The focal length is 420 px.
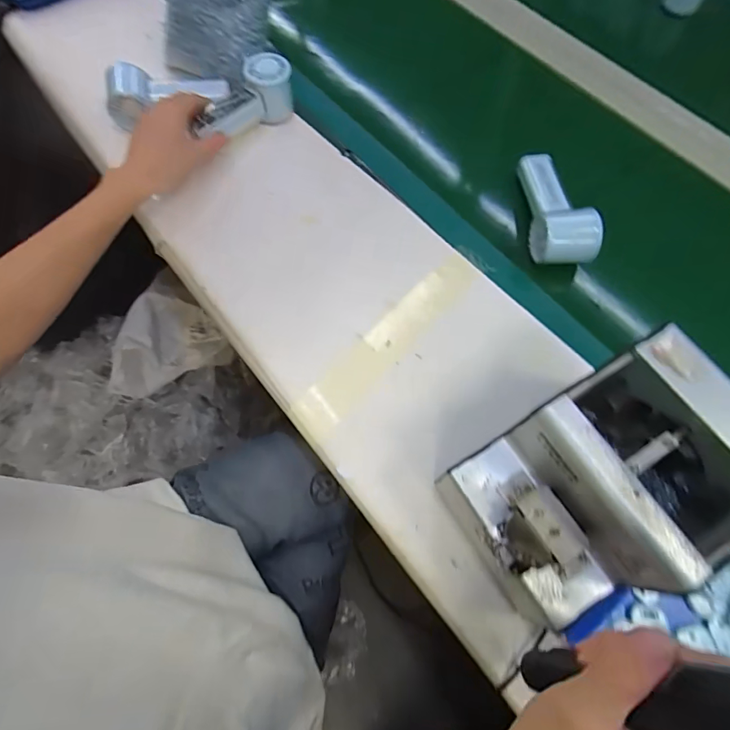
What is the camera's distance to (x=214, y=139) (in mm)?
512

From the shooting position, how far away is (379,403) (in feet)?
1.396

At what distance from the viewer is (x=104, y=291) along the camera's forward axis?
1048mm

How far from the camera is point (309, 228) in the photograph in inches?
20.85

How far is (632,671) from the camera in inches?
7.32

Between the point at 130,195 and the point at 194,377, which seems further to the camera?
the point at 194,377

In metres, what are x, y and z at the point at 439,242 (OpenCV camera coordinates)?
(0.086, -0.141, 0.487)

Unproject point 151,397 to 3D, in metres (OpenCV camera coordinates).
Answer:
(-0.570, 0.087, 1.133)

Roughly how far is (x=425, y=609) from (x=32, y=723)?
0.877m

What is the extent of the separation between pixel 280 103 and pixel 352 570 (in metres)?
0.995

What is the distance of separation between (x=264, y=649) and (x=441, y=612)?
0.183 metres

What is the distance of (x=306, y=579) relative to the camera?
1.661 feet

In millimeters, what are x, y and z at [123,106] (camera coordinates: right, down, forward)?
(-299, -321, 526)

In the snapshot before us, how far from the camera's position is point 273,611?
0.437m

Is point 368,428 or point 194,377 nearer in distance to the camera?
point 368,428

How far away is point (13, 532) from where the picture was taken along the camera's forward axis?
26.8 cm

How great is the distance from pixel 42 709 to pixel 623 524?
350 mm

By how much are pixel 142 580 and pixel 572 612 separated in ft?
1.060

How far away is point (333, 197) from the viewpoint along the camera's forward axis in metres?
0.539

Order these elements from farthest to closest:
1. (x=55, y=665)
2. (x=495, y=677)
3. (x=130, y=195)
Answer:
1. (x=130, y=195)
2. (x=495, y=677)
3. (x=55, y=665)

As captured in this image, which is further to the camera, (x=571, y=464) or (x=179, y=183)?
(x=179, y=183)

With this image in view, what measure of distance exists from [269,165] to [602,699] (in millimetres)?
593

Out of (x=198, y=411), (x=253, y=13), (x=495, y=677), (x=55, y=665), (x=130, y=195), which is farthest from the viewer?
(x=198, y=411)
